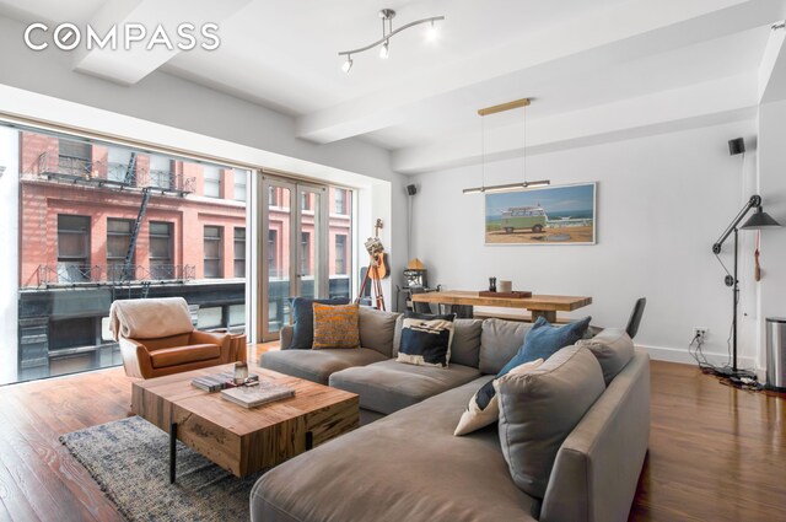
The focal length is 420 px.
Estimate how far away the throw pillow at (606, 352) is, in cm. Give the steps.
Endpoints: (581, 339), (610, 383)
Actual size: about 24.6 cm
Apparent size = sqrt((610 - 581)^2 + (383 - 339)^2) = 53 px
Distance from the camera = focal length * actual size / apparent size = 420 * 24.6 / 53 = 194.9 cm
